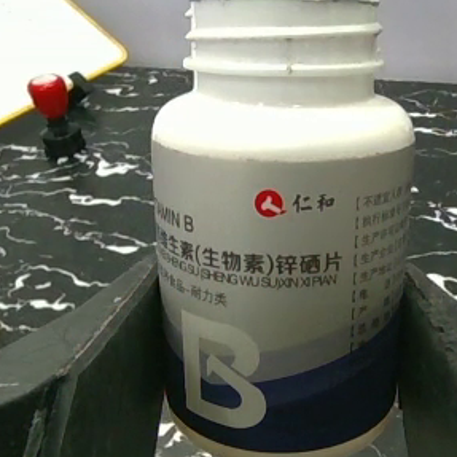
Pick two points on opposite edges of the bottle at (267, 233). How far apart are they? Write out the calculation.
Physical size ≈ 4.6 cm
Endpoints: (158, 233), (406, 233)
Size in pixels = 406 - 158 = 248 px
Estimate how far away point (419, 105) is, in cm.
65.5
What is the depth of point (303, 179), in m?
0.100
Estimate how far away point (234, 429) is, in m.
0.115
